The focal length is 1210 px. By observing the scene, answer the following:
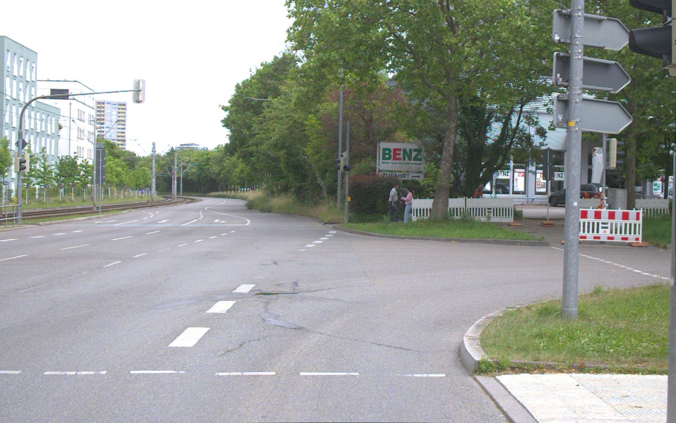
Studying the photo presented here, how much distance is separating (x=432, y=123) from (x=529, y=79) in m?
7.88

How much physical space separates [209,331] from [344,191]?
48409mm

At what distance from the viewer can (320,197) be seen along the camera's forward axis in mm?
73041

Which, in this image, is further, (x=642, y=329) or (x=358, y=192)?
(x=358, y=192)

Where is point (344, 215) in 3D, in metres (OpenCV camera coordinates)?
(0.38, 0.37, 53.30)

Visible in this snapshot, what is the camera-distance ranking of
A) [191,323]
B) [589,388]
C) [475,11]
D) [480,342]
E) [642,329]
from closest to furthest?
[589,388] → [480,342] → [642,329] → [191,323] → [475,11]

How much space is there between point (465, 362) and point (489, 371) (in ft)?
3.42

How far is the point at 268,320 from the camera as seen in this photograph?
1415 centimetres

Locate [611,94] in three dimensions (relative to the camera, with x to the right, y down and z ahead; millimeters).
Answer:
(3092, -1256, 13524)

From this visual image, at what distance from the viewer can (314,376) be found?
10.1 meters

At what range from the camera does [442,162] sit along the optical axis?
51746 millimetres

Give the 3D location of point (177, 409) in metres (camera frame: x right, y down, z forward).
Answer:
(-1.13, 1.43, 8.59)

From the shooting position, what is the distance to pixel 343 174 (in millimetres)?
58116

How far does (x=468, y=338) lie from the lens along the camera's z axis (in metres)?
12.6

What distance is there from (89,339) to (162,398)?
3.38m

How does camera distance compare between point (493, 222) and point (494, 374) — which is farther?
point (493, 222)

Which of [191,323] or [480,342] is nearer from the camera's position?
[480,342]

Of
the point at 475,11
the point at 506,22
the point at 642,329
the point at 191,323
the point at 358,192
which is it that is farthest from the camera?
the point at 358,192

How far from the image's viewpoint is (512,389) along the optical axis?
931 centimetres

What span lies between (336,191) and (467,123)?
53.8 feet

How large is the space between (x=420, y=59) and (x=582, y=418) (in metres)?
42.6

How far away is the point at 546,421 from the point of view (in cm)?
802

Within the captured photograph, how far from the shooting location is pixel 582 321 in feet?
42.2
